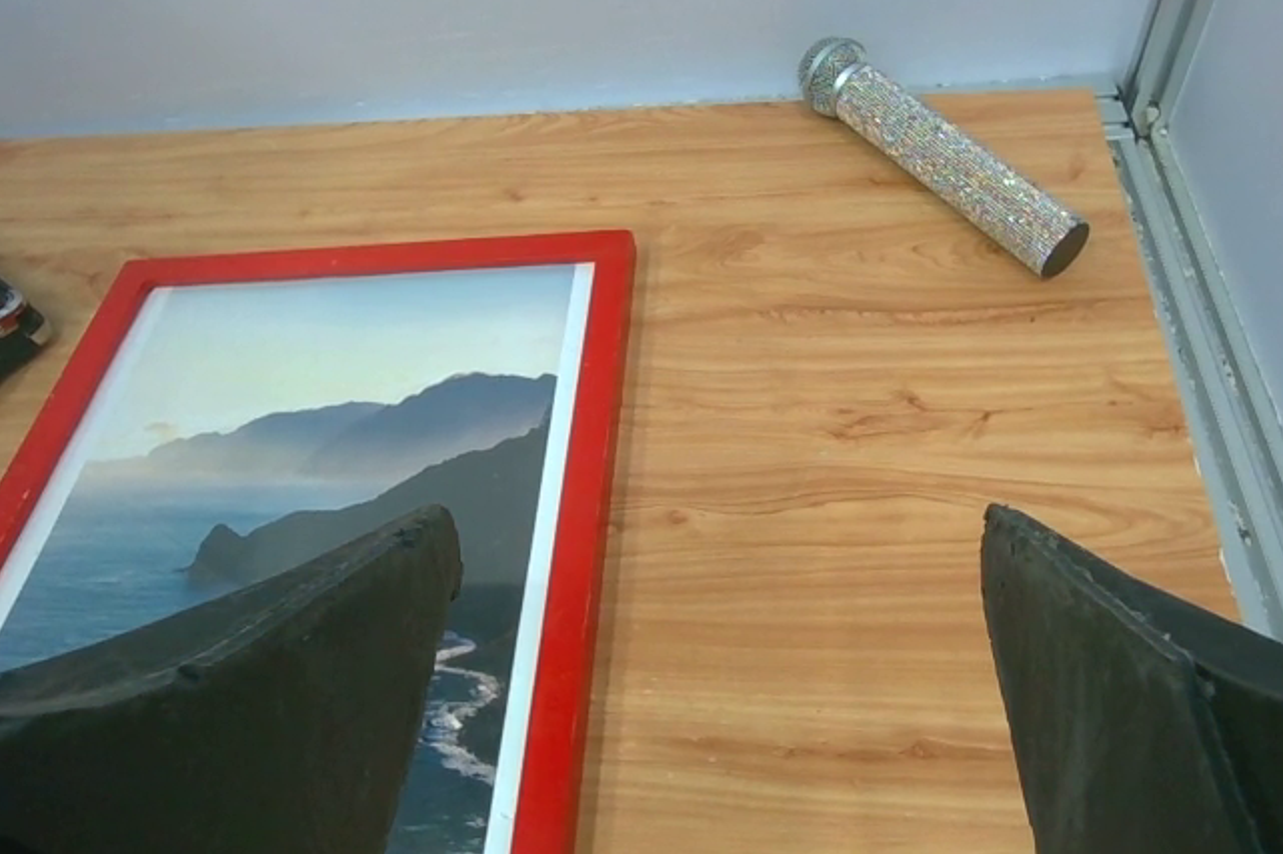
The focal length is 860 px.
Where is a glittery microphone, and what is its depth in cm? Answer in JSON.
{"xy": [1031, 225], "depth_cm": 48.1}
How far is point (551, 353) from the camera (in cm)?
49.2
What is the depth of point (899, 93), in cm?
54.4
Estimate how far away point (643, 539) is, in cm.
43.2
